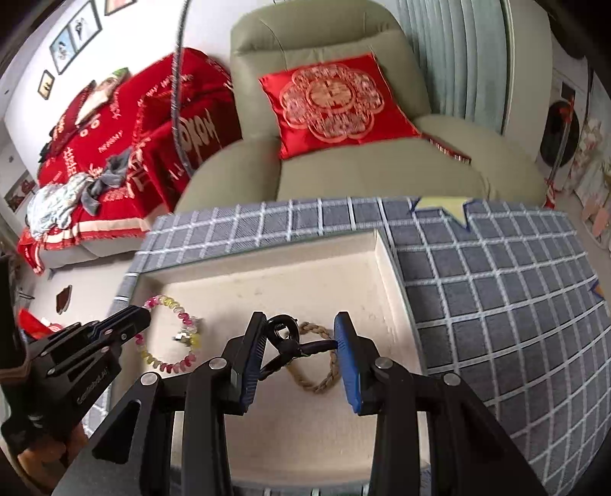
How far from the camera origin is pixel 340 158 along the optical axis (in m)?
0.544

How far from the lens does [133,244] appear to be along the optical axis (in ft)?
3.179

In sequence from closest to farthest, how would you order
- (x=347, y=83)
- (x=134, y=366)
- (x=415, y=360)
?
(x=415, y=360) → (x=134, y=366) → (x=347, y=83)

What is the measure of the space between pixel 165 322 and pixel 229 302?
8.8 centimetres

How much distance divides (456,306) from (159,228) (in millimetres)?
439

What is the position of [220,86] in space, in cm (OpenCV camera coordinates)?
(-42.2, -93.1, 94.9)

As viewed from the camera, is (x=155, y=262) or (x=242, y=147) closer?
(x=155, y=262)

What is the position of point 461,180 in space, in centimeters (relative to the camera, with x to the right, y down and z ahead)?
(35.0, -17.4, 39.9)

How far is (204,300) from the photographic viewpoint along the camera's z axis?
244mm

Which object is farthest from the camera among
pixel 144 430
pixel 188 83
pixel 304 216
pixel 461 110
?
pixel 188 83

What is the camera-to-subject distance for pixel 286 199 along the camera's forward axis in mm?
504

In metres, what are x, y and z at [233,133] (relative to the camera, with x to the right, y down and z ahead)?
(-0.332, -0.647, 1.039)

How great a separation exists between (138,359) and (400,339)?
0.914 feet

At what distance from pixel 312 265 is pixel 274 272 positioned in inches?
1.58

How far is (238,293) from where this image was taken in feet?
0.790

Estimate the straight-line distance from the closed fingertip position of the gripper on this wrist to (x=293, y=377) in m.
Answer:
0.077

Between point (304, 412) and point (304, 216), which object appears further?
point (304, 216)

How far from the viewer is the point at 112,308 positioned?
0.870 ft

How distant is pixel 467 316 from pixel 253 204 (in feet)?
0.999

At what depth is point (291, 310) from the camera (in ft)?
0.715

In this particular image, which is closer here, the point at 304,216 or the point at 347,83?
the point at 304,216

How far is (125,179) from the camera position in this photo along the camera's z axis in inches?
31.58

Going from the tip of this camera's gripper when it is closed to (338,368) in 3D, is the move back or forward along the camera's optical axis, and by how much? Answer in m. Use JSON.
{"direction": "forward", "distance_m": 0.046}

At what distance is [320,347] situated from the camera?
4.39 inches

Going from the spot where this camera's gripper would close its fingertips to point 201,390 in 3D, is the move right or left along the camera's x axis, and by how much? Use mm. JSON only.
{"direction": "left", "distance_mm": 30}

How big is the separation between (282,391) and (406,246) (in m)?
0.191

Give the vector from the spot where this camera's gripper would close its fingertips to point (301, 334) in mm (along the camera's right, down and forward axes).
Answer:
(1, 29, 71)
